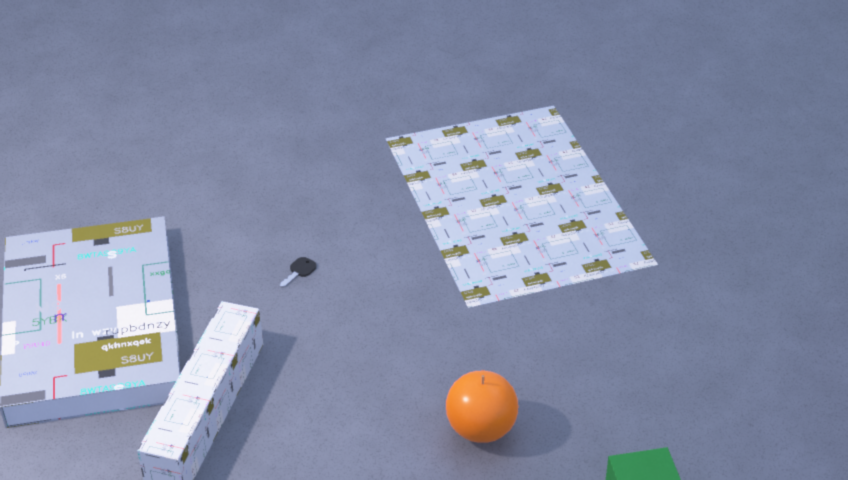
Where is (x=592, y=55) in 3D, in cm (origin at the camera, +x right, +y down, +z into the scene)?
(21.1, -23.1, 177.1)

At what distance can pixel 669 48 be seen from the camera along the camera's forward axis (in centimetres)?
178.2

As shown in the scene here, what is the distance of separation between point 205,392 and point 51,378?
6.19 inches

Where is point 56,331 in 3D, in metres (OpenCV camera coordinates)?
(-0.356, 0.089, 1.368)

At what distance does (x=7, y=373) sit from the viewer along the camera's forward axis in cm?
132.6

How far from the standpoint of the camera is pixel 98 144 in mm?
1640

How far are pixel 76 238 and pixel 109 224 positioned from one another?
3.8cm

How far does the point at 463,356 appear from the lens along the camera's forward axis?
1.38 m

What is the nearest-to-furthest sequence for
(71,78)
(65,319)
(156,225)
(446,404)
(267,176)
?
(446,404), (65,319), (156,225), (267,176), (71,78)

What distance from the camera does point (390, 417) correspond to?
4.335 ft

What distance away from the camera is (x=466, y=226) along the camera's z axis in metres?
1.53

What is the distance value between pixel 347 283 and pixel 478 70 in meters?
0.41

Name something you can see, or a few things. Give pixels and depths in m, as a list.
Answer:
- key [300, 269]: 1.471 m

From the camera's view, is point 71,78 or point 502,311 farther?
point 71,78

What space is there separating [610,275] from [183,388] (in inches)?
18.18

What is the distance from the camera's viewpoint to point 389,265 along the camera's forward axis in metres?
1.48

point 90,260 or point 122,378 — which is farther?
point 90,260

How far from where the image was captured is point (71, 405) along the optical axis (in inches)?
51.76
